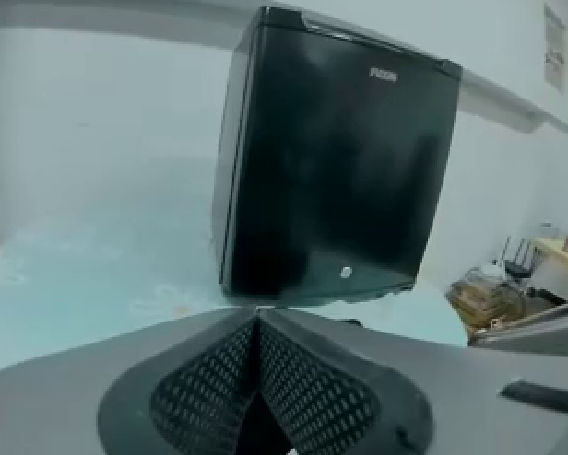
What is the distance between the camera and pixel (268, 100)?
The depth is 35.1cm.
Does the black cabinet located at (336, 163) sit beyond the 20cm mark from the camera?
Yes.
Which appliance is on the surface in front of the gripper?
Fridge
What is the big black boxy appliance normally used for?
It is used to keep food and drinks cold.
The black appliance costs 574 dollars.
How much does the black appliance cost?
It costs 574 dollars.
Looking at this photo, is pixel (260, 349) or pixel (253, 301) farther from where the picture was taken?
Pixel (253, 301) lies farther out.
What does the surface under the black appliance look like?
Light blue with a flower pattern
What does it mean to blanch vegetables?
Boil briefly, then cool in ice water
Distance of pixel (59, 105) from the lens?
About 72.2cm.
